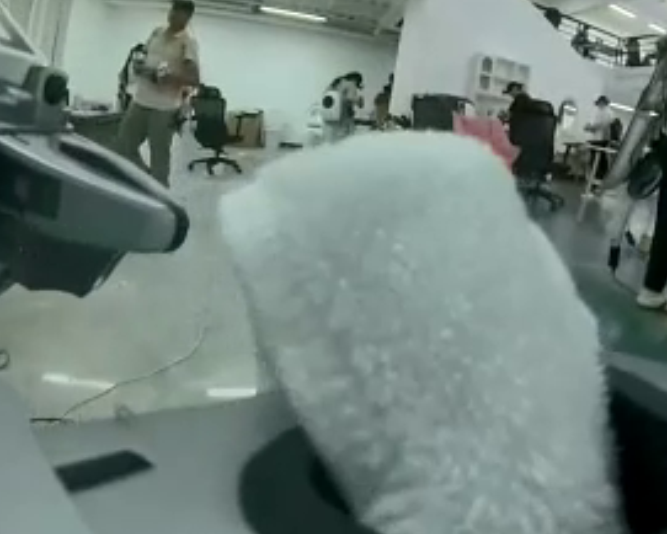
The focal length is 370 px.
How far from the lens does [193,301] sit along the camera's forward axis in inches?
85.76

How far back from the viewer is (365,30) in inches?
226.39

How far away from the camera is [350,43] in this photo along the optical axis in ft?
19.081

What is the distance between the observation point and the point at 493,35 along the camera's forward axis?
13.939 feet

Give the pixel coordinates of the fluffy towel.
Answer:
(439,380)

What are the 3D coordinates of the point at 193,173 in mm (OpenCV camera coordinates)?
(-1787, -1072, 4870)

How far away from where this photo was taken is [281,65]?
600.4 centimetres

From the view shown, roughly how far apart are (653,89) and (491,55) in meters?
4.091

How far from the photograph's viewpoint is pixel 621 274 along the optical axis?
178.7cm

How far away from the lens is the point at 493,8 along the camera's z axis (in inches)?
160.29

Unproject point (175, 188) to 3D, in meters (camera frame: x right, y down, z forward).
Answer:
(-1.700, -0.753, 4.175)

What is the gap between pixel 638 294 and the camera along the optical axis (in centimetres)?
141.7
